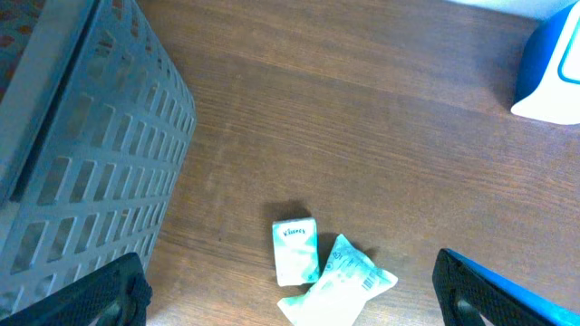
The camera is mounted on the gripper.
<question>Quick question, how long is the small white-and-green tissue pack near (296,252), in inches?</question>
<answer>~3.0 inches</answer>
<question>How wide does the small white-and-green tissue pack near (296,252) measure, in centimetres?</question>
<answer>~5.3 centimetres</answer>
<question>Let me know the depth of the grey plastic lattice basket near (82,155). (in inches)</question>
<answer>~7.0 inches</answer>
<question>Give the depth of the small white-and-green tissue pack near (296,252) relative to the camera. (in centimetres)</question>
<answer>~34.9 centimetres</answer>
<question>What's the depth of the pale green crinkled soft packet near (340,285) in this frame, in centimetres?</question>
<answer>~35.1 centimetres</answer>
